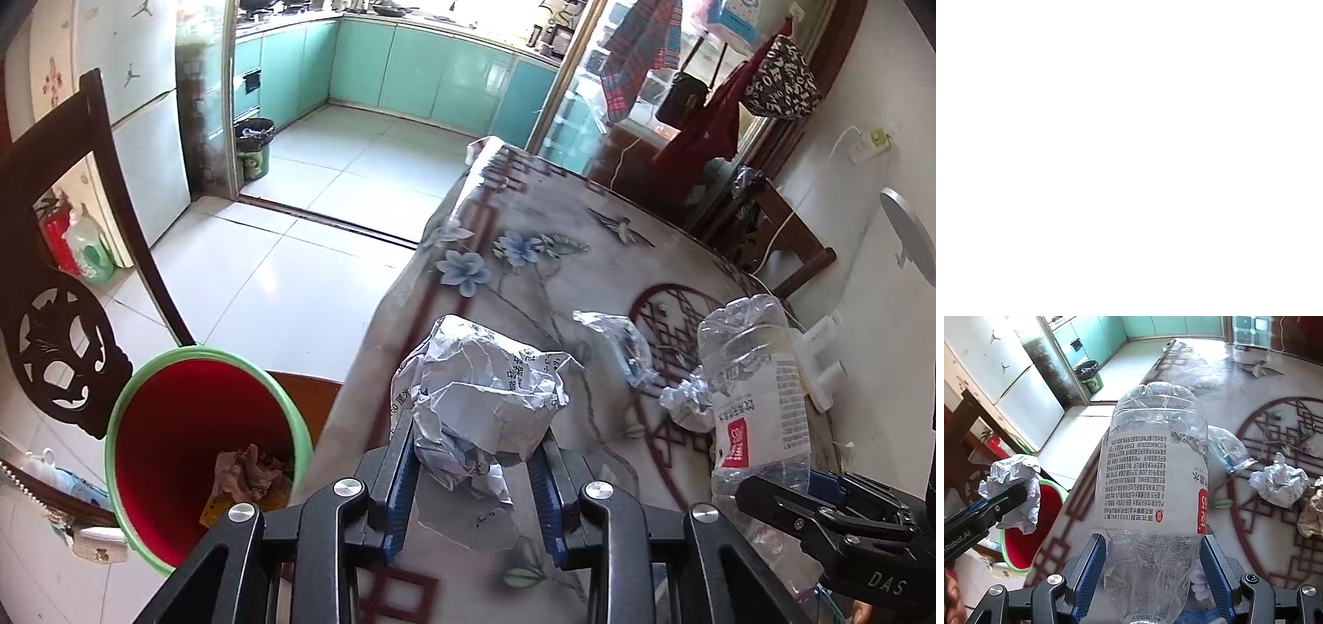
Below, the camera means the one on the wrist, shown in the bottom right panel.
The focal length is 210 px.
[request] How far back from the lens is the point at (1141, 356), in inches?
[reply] 84.6 inches from the camera.
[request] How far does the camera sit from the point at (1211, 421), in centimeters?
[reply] Somewhere near 34.5 centimeters.
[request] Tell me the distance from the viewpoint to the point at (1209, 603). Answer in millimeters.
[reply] It's roughly 198 millimeters from the lens.
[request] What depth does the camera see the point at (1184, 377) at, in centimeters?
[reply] The point at (1184, 377) sits about 43.8 centimeters away.
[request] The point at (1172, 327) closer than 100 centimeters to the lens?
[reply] No
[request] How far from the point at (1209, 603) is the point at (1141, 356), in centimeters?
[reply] ~243.9 centimeters
